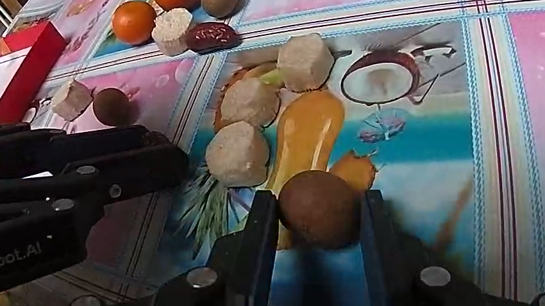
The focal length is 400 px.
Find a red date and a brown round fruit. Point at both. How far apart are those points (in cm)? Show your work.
Red date: pixel (206, 38), depth ≈ 20.8 cm
Brown round fruit: pixel (317, 200), depth ≈ 11.5 cm
Difference in the image plane ≈ 8.7 cm
Depth difference = 20.8 - 11.5 = 9.3 cm
Distance = sqrt(difference in the image plane^2 + depth difference^2) = sqrt(8.7^2 + 9.3^2) = 12.7 cm
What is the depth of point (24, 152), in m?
0.14
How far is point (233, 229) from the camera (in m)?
0.14
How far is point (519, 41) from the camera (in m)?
0.15
